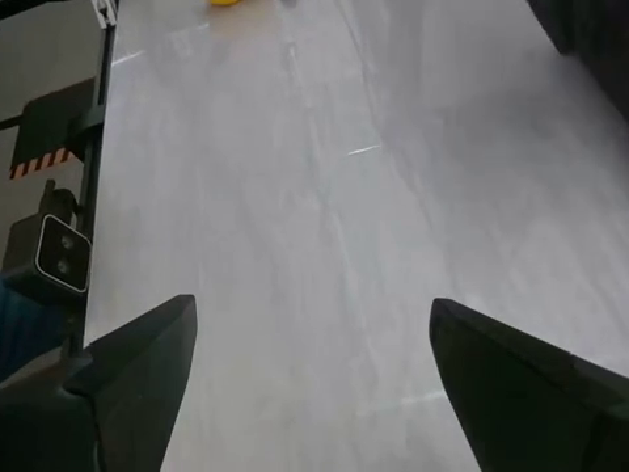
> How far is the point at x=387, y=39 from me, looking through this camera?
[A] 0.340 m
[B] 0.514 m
[A] 0.340 m
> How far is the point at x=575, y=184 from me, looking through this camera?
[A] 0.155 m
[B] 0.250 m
[B] 0.250 m
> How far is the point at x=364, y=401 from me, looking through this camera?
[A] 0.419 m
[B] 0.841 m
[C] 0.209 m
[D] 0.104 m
[C] 0.209 m
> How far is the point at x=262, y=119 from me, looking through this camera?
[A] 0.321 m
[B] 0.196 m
[A] 0.321 m
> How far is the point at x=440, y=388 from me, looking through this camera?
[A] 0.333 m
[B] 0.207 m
[B] 0.207 m
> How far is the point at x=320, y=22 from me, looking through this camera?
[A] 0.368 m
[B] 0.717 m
[A] 0.368 m
